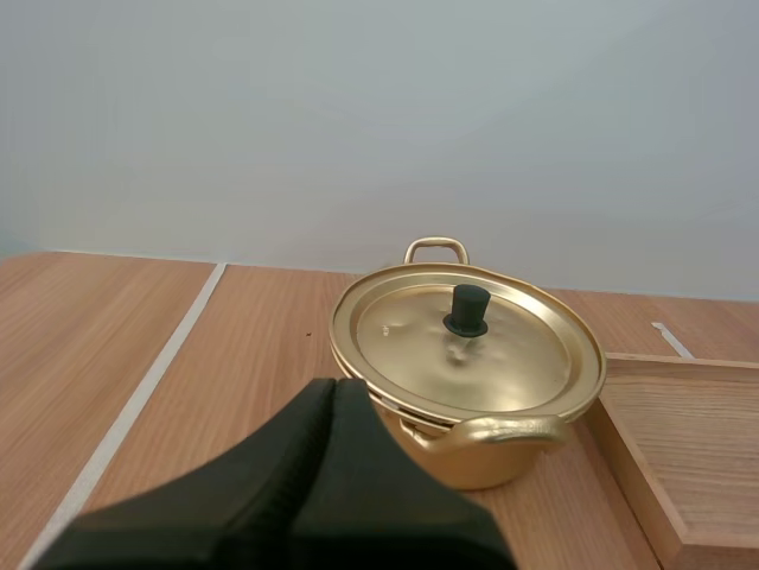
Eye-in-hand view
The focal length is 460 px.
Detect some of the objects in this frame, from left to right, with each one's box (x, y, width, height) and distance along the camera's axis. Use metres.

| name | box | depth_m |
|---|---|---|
| gold metal pot | [330, 238, 276, 251] | 0.251 |
| wooden tray | [587, 354, 172, 216] | 0.312 |

